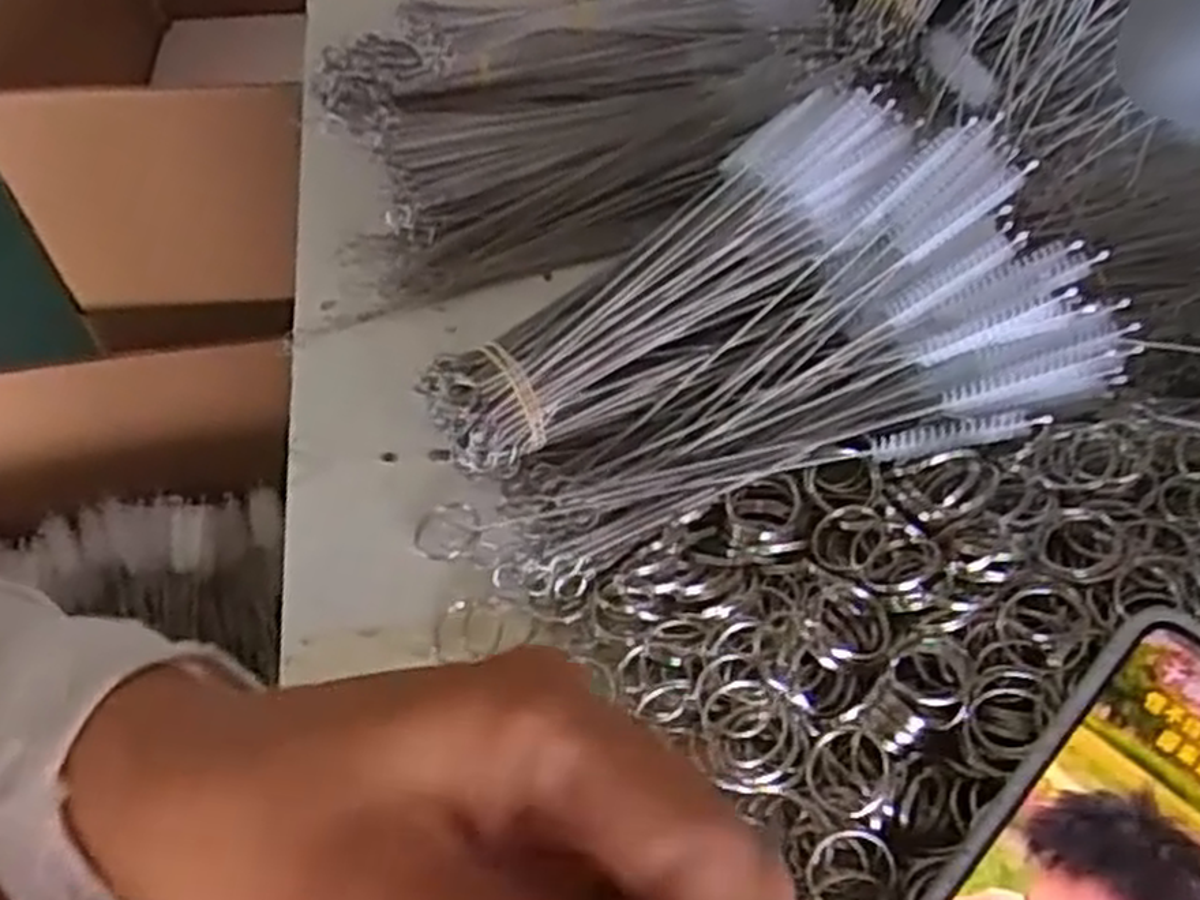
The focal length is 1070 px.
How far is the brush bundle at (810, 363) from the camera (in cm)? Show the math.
Endpoints: (501, 492), (1106, 255)
Actual size ≈ 22.9 cm
Apparent size = √((1106 - 501)² + (492 - 255)²) = 650 px
Depth = focal length × actual size / apparent size = 1070 × 22.9 / 650 = 37.7 cm
